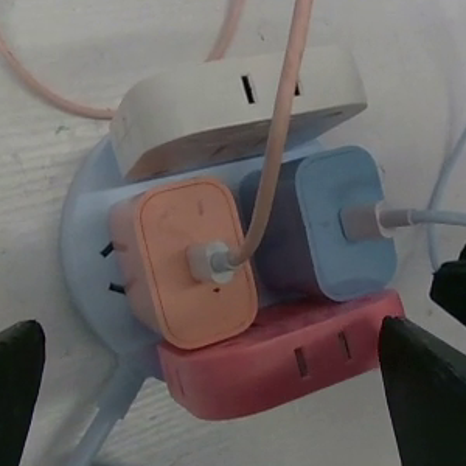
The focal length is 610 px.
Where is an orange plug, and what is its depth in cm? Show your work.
Pixel: (185, 213)
Endpoints: (166, 186), (205, 346)
Span in pixels = sqrt((205 - 166)^2 + (346 - 186)^2) = 165 px
Physical span: about 4.1 cm
Distance from the camera = focal length * physical span / span in pixels = 610 * 4.1 / 165 = 15.2 cm
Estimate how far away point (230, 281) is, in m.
0.155
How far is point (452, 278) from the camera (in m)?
0.180
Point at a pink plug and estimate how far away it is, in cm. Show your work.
Pixel: (309, 345)
Endpoints: (171, 392), (403, 311)
Span in pixels = sqrt((403 - 171)^2 + (392 - 311)^2) = 246 px
Physical span: about 6.6 cm
Distance from the camera = focal length * physical span / span in pixels = 610 * 6.6 / 246 = 16.4 cm
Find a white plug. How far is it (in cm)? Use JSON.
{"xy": [202, 115], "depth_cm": 13.9}
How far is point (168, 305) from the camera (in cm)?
15.0
